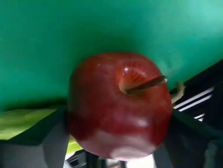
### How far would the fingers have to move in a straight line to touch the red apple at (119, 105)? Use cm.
3.5 cm

